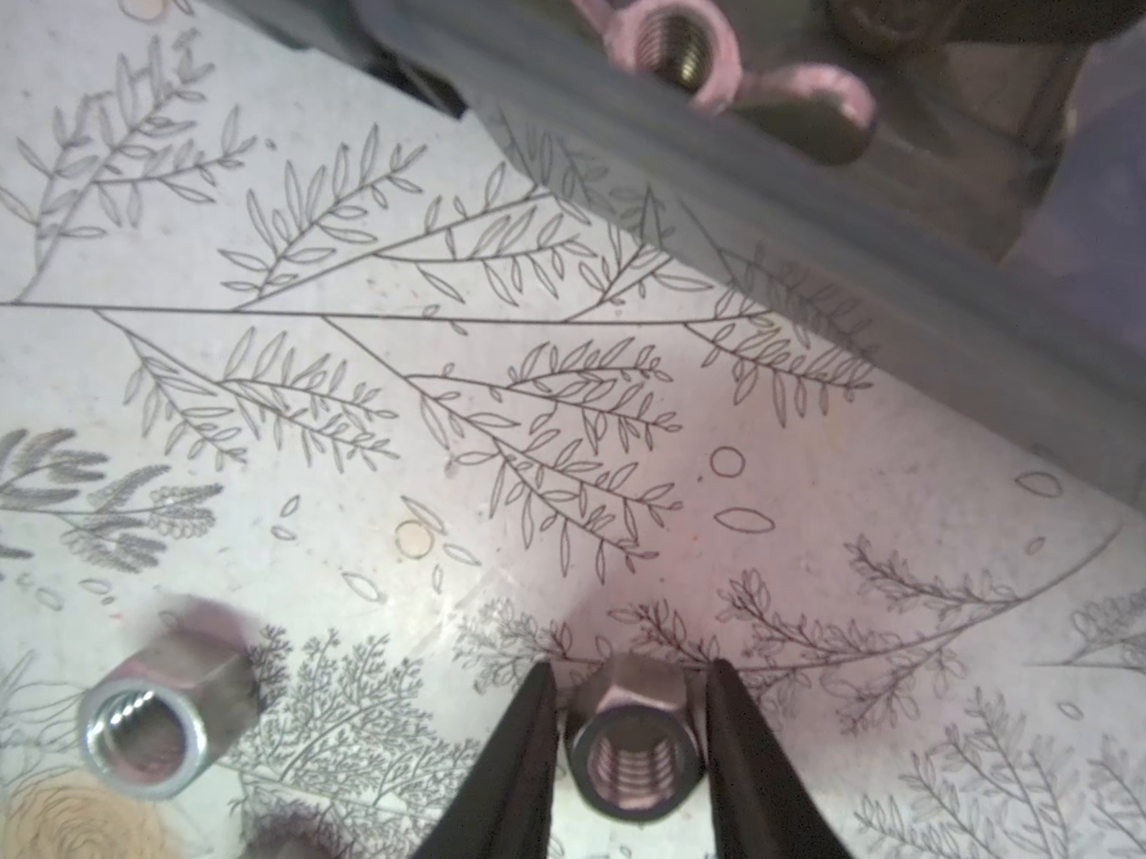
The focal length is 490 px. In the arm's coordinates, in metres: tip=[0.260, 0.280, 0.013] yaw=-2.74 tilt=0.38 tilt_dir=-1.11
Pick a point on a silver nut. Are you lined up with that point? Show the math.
Silver nut: at (632, 750)
Going straight down, the gripper lands at: (633, 695)
Offset right in the picture ≈ 0.000 m
Offset up in the picture ≈ -0.011 m
Picture right, in the arm's axes = (cos(yaw), sin(yaw)) = (cos(-2.74), sin(-2.74)) = (-0.920, -0.391)
Picture up, in the arm's axes = (-sin(yaw), cos(yaw)) = (0.391, -0.920)
Move = offset right · picture right + offset up · picture up = 0.000 · (-0.920, -0.391) + (-0.011) · (0.391, -0.920) = (-0.004, 0.010) m
Target = tip + move = (0.260, 0.280) + (-0.004, 0.010) = (0.256, 0.290) m
Length of the move = √((-0.004)² + 0.010²) = 0.011 m
Lined up (within 0.02 m)? 0.011 < 0.02, so yes
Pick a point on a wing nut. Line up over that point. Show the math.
Wing nut: at (695, 48)
Going straight down, the gripper lands at: (633, 695)
Offset right in the picture ≈ 0.009 m
Offset up in the picture ≈ 0.103 m
Picture right, in the arm's axes = (cos(yaw), sin(yaw)) = (cos(-2.74), sin(-2.74)) = (-0.920, -0.391)
Picture up, in the arm's axes = (-sin(yaw), cos(yaw)) = (0.391, -0.920)
Move = offset right · picture right + offset up · picture up = 0.009 · (-0.920, -0.391) + 0.103 · (0.391, -0.920) = (0.032, -0.098) m
Target = tip + move = (0.260, 0.280) + (0.032, -0.098) = (0.292, 0.182) m
Length of the move = √(0.032² + (-0.098)²) = 0.103 m
Already lined up (within 0.02 m)? 0.103 ≥ 0.02, so no
